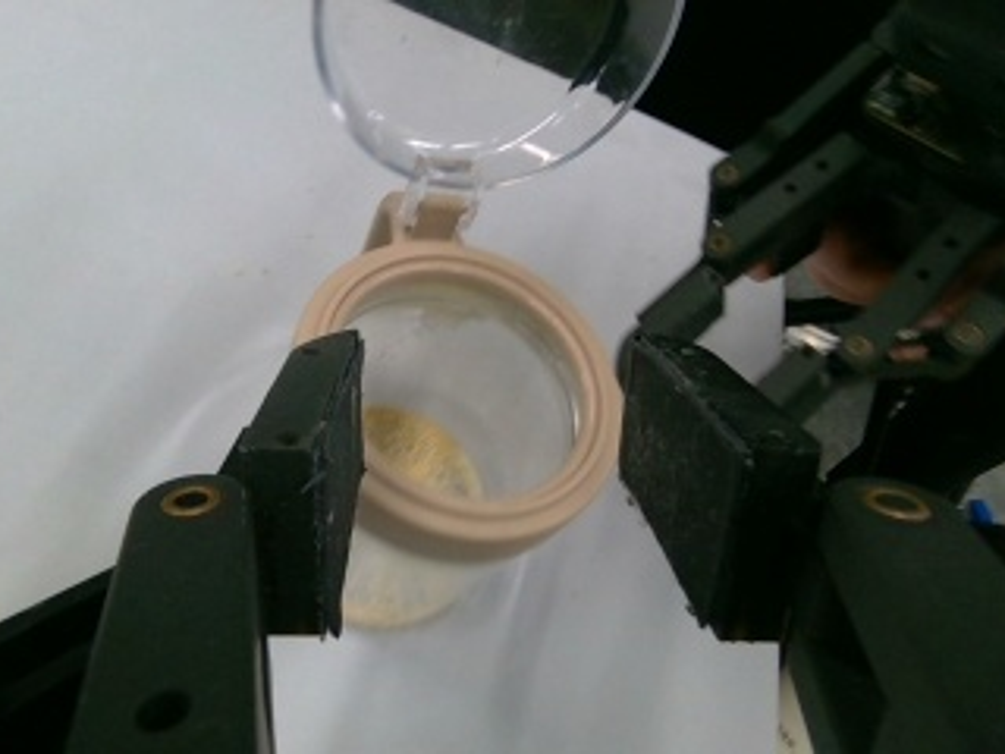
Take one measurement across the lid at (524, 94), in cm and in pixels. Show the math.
Physical size: about 7.0 cm
Opposite edges: (331, 94), (639, 94)
Size in pixels = 639 - 331 = 308 px
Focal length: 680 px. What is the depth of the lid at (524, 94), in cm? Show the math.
Distance = focal length * physical size / size in pixels = 680 * 7.0 / 308 = 15.5 cm
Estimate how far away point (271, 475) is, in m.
0.075
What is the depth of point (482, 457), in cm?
25.9
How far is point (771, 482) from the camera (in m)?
0.067
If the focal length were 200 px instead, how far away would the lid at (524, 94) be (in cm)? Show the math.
Distance = focal length * physical size / size in pixels = 200 * 7.0 / 308 = 4.5 cm
